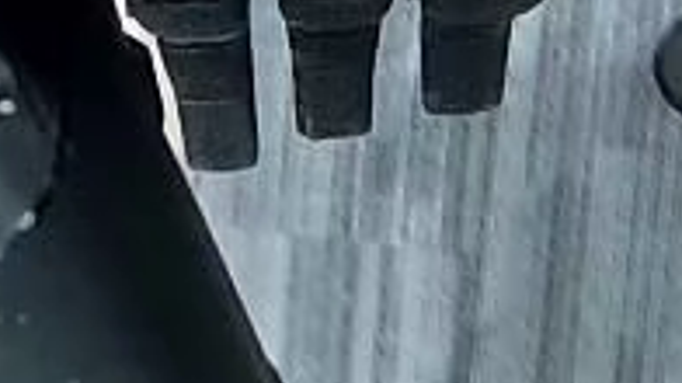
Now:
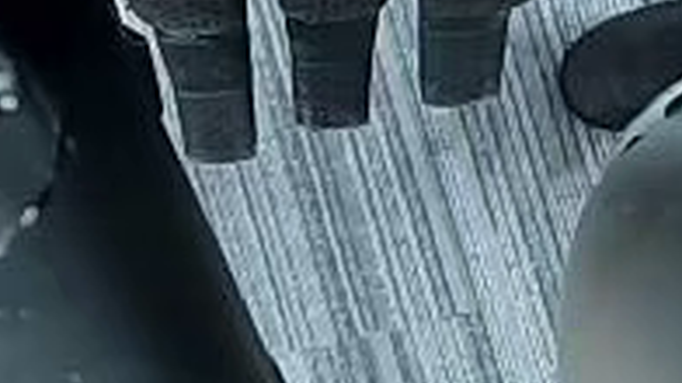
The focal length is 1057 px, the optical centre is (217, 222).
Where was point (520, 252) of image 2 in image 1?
[547, 212]
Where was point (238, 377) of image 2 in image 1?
on the gripper
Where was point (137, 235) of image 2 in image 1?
on the gripper
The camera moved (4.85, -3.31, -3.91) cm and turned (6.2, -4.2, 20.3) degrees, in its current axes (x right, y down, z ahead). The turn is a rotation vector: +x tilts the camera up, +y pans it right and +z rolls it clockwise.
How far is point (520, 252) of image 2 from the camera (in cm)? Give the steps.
In image 1: (547, 212)
Lens distortion: small
Corrected for the turn = (547, 212) rotated by (-6.2, 4.2, -20.3) degrees = (628, 195)
Shift in x = 628 − 520 = 108 px
Pixels from centre = 628 − 217 = 411 px
Depth = (focal length × move right − pixels from centre × move ahead) / shift = (1057 × 4.85 − 411 × (-3.91)) / 108 = (5126.45 − (-1607.01)) / 108 = 6733.46 / 108 = 62.3 cm
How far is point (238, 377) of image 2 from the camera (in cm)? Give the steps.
In image 1: it moves with the camera, so can't triangulate
Depth ≈ 8.2 cm
